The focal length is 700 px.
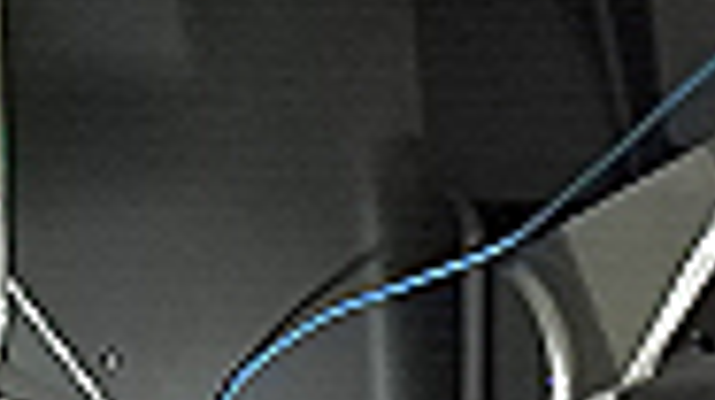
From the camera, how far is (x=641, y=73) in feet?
1.649

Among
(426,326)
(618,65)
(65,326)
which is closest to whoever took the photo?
(65,326)

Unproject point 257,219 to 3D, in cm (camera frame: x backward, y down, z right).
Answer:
(-36.0, 1.0, -5.2)

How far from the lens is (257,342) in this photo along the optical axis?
35.4cm

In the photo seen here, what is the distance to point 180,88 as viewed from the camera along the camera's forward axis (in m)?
0.353

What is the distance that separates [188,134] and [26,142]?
7.7 cm

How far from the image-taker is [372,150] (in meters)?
0.386

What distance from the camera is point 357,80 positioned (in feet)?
1.270

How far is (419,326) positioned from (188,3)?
208mm

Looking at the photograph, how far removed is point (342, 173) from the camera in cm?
37.8

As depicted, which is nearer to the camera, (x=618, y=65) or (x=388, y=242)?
(x=388, y=242)

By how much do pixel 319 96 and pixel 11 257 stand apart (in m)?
0.175

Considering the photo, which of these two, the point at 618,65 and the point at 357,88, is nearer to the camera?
the point at 357,88

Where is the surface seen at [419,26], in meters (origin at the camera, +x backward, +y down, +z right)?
(-0.448, -0.111, 0.039)

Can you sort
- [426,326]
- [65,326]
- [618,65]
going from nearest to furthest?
[65,326] → [426,326] → [618,65]

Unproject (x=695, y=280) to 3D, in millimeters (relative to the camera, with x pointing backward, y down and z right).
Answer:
(-305, 34, 142)

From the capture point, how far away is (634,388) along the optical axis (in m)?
0.338

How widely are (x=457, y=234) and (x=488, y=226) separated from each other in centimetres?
7.9

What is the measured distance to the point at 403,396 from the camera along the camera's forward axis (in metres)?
0.371

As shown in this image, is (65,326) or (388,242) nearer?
(65,326)

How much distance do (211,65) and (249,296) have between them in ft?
0.399

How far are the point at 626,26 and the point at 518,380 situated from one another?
0.292 metres

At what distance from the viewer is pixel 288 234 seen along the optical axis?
364mm
